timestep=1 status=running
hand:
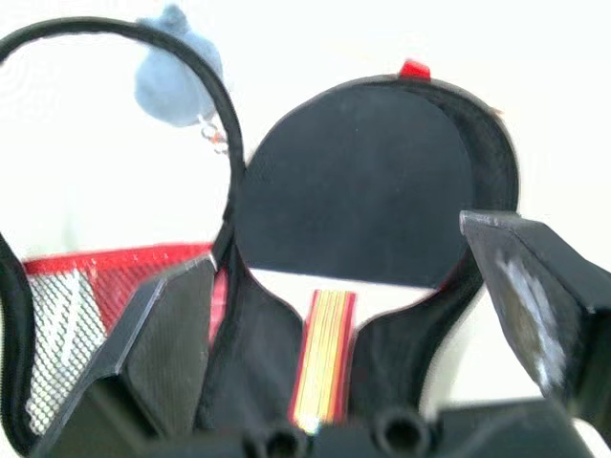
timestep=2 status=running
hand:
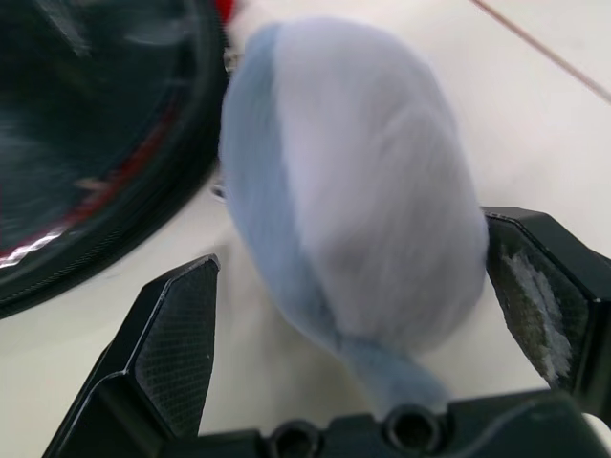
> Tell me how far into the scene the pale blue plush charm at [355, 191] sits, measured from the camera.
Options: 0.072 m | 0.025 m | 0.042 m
0.072 m
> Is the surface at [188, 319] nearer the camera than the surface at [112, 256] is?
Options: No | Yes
Yes
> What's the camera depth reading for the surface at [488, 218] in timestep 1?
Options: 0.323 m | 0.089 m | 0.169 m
0.089 m
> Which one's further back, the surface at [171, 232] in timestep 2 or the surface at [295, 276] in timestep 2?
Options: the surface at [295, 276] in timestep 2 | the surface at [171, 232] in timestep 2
the surface at [171, 232] in timestep 2
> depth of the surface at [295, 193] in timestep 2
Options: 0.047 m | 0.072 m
0.072 m
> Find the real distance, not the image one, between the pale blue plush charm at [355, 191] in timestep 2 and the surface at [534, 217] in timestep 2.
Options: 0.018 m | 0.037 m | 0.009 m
0.037 m
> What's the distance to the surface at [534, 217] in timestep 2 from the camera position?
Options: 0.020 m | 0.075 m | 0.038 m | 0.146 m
0.075 m
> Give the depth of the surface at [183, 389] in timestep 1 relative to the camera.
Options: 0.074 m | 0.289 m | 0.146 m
0.074 m
